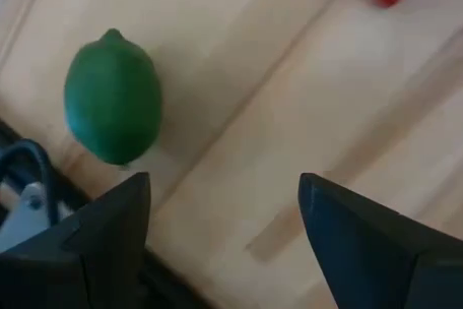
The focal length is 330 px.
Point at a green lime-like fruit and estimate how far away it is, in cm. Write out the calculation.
Pixel: (113, 89)
Edge pixels: (74, 59), (155, 140)
Apparent span = sqrt((155 - 74)^2 + (140 - 59)^2) = 115 px
Real span: about 5.6 cm
Depth = focal length * real span / apparent span = 330 * 5.6 / 115 = 16.1 cm
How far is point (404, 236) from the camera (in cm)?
6.4
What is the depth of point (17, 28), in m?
0.212
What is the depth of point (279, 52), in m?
0.173
